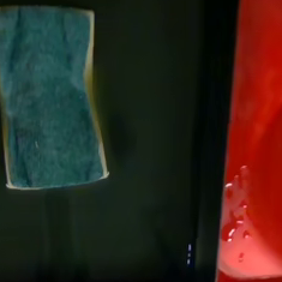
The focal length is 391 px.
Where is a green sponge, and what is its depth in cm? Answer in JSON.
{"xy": [44, 95], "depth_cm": 20.0}
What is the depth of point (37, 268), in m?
0.247
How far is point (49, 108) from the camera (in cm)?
20.3
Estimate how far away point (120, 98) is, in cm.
23.3
